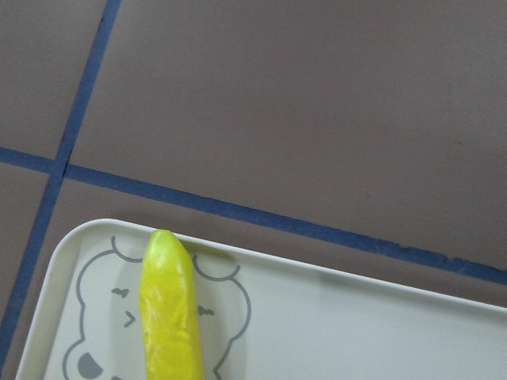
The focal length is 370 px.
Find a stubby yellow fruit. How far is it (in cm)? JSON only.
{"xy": [168, 304], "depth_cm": 19.9}
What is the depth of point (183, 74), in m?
0.251
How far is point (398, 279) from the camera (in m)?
0.232
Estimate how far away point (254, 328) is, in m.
0.228
